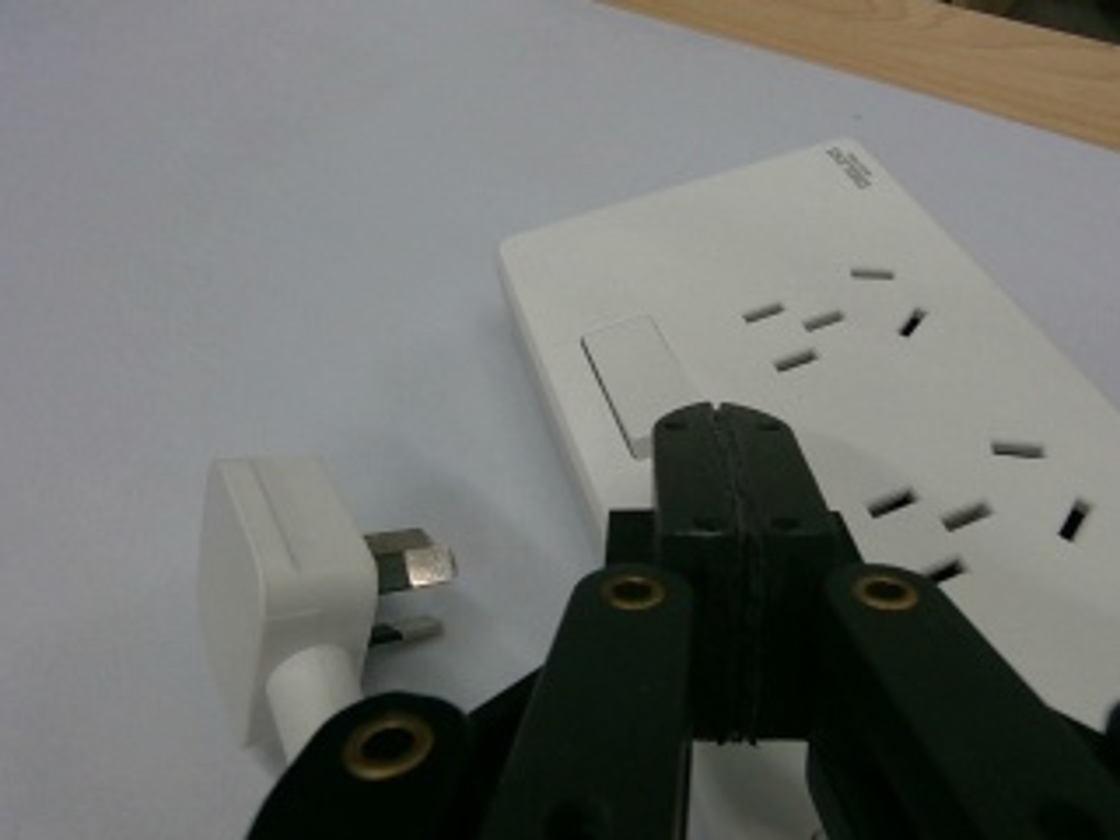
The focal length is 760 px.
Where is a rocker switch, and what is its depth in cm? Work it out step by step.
Position in the image: (631, 383)
Opposite edges: (608, 402), (673, 355)
Size in pixels = √((673 − 608)² + (402 − 355)²) = 80 px
Real size ≈ 1.5 cm
Depth = focal length × real size / size in pixels = 760 × 1.5 / 80 = 14.2 cm
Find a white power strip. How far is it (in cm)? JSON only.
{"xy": [887, 383], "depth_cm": 13.0}
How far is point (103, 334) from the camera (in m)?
0.187
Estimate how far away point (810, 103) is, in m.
0.222
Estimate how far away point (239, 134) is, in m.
0.235
